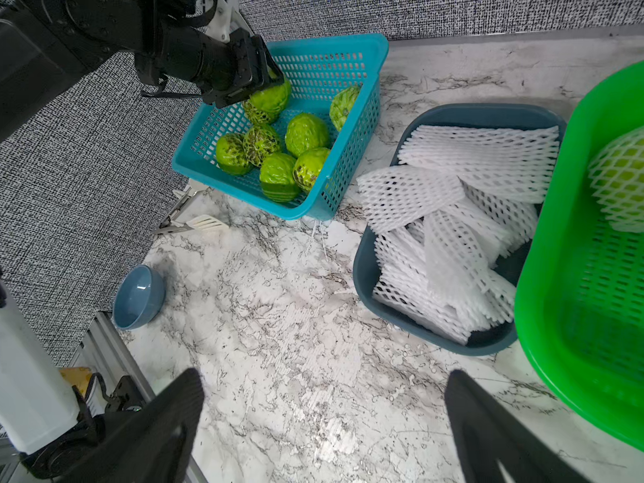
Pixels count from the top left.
proximity winner point (189, 293) vs the green basket near (537, 300):
The green basket near (537, 300)
distance from camera to the teal basket near (327, 41):
39.5 cm
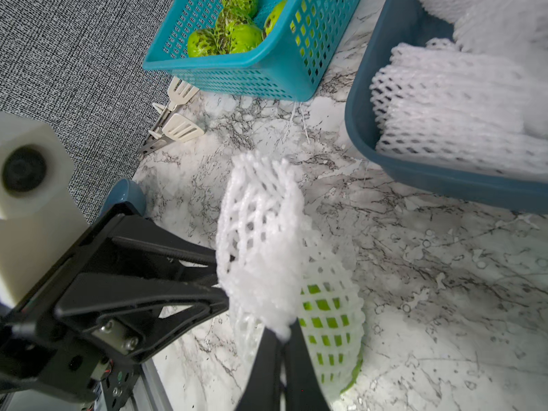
proximity winner point (94, 134) vs point (211, 329):
Point (211, 329)
distance from camera to point (422, 344):
15.8 cm
